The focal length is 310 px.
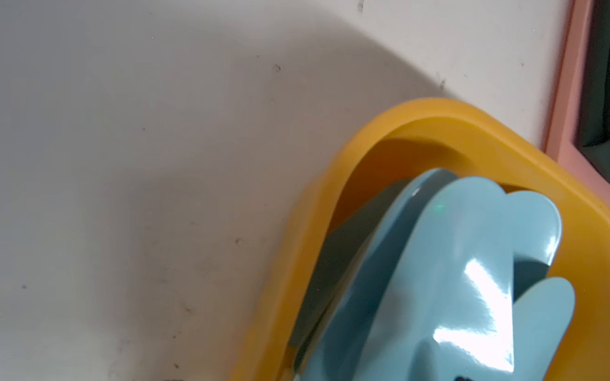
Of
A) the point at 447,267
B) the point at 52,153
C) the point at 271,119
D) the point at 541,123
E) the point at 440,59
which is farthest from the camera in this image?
the point at 541,123

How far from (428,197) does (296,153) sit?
6.9 cm

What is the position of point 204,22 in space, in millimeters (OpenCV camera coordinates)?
(-43, -67, 143)

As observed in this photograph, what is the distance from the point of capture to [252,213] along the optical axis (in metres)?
0.143

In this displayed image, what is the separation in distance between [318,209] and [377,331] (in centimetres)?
4.4

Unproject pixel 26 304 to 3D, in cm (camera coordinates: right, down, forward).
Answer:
(-10.0, 3.9, 11.4)

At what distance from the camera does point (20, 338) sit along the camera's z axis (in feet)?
0.369

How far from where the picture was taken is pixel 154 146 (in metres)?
0.132

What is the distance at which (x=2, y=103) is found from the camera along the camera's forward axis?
11.8cm

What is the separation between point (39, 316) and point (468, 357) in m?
0.154

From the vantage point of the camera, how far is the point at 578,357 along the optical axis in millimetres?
139

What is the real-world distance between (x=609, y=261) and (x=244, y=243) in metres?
0.164

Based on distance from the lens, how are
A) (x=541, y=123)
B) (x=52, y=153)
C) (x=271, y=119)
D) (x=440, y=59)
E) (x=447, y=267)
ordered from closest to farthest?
(x=447, y=267) → (x=52, y=153) → (x=271, y=119) → (x=440, y=59) → (x=541, y=123)

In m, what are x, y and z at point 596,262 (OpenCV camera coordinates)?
(0.133, 0.031, 0.135)

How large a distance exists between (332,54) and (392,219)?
9.6 cm

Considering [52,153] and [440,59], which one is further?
[440,59]

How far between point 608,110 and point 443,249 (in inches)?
8.58

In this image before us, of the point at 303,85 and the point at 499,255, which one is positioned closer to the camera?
the point at 499,255

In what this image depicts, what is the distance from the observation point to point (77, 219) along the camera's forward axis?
12.2cm

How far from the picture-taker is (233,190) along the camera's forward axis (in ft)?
0.463

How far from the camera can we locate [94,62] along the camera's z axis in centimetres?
12.8

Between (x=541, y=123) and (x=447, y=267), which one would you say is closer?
(x=447, y=267)

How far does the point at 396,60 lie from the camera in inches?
6.90
